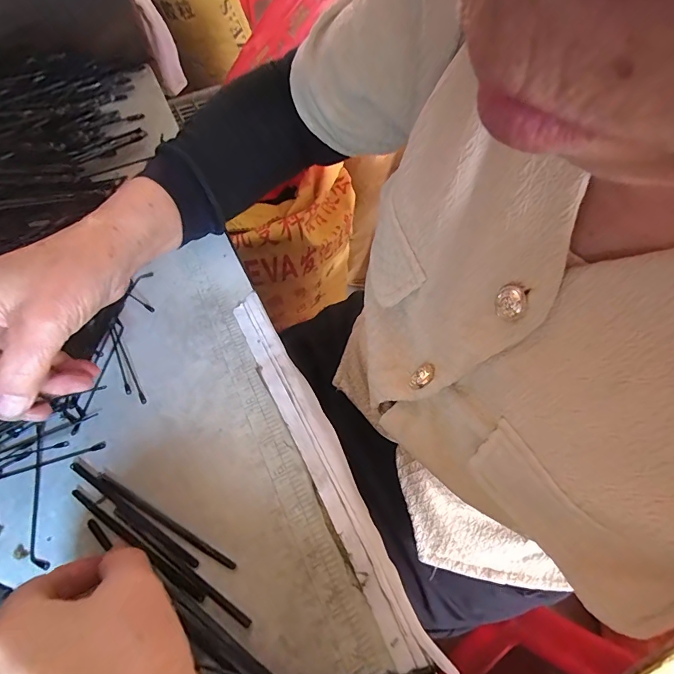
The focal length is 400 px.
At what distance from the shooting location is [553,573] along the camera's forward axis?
1.036ft

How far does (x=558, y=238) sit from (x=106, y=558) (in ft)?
0.85

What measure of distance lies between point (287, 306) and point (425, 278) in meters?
0.54

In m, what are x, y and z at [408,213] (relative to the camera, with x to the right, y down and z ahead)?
(0.041, -0.070, 0.228)

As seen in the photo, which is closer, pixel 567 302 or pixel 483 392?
pixel 567 302

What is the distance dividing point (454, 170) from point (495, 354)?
9.4cm

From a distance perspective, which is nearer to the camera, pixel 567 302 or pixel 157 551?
pixel 567 302

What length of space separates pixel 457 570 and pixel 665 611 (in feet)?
0.62

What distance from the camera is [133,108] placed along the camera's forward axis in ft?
1.36

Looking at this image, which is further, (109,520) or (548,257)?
(109,520)

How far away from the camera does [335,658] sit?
0.666 feet

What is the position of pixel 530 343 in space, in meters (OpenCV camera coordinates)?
(0.093, 0.003, 0.192)

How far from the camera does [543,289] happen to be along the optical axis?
0.593 feet

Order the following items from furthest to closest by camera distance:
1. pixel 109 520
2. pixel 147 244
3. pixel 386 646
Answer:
pixel 147 244, pixel 109 520, pixel 386 646

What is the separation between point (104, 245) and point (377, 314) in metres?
0.17

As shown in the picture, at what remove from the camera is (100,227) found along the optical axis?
233mm

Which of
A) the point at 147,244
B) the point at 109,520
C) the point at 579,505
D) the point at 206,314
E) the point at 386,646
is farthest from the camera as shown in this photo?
the point at 206,314

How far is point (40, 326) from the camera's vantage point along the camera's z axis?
203 mm

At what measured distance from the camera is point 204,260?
324 mm

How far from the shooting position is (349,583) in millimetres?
220

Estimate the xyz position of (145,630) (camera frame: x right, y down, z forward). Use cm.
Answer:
(-7.1, 10.8, 14.8)

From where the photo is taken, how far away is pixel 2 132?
1.090ft

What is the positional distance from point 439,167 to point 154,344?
0.22m
